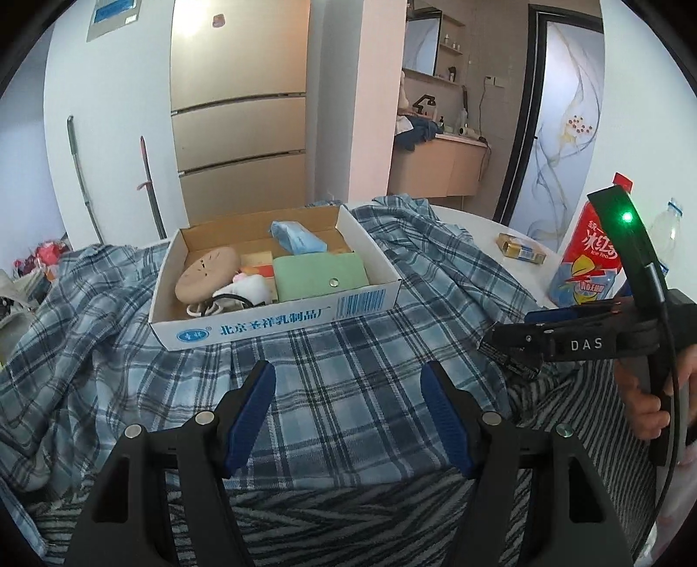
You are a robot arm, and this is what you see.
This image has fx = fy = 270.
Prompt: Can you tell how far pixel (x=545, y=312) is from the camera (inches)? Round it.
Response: 8 in

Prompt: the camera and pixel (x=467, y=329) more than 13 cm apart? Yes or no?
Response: yes

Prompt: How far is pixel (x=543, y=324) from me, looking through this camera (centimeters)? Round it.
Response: 15 cm

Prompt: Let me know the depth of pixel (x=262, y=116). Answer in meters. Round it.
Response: 0.80 m

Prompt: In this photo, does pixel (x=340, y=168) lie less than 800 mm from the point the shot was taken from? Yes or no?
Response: no

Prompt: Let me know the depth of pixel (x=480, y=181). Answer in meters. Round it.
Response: 1.78 m

